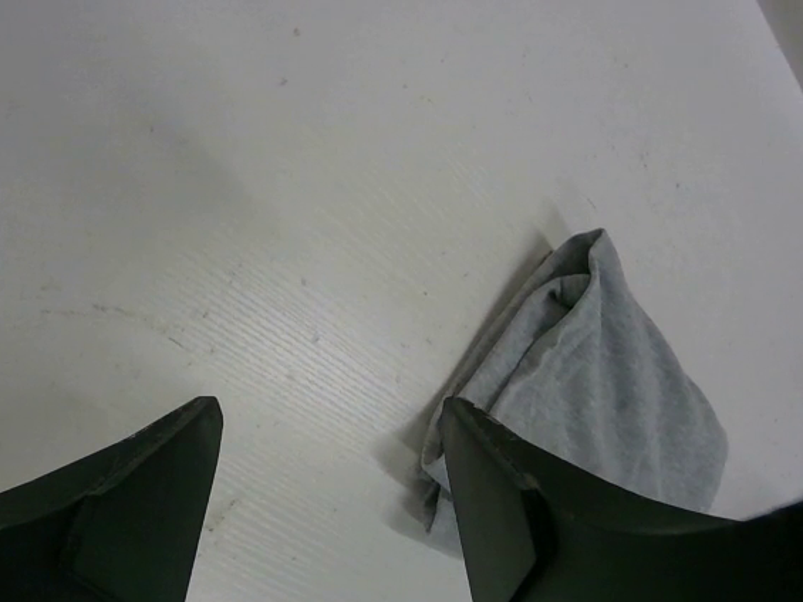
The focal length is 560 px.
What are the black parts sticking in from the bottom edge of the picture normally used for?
They are normally used for gripping and picking things up.
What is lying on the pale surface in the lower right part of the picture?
A folded grey cloth
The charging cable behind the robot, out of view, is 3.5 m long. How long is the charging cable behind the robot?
The charging cable is 3.5 m long.
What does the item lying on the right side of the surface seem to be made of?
It seems to be made of soft fabric.
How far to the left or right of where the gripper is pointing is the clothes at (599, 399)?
151 mm right
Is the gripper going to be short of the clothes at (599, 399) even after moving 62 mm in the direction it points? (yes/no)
yes
